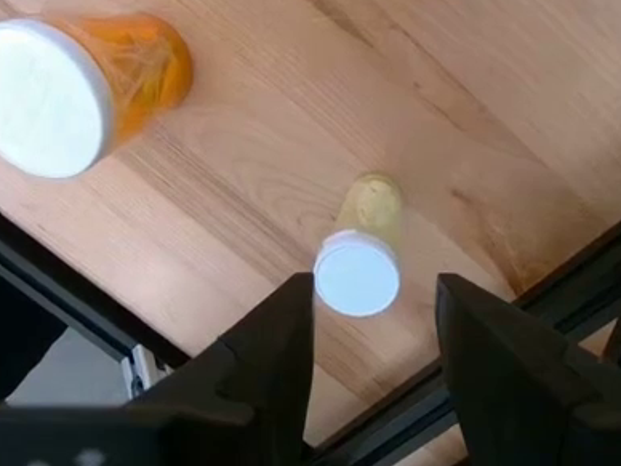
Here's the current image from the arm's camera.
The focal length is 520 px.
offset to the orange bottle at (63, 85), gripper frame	left 82mm, up 37mm and forward 43mm
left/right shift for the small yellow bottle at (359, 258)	left 3mm
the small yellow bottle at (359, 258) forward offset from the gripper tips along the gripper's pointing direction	39mm
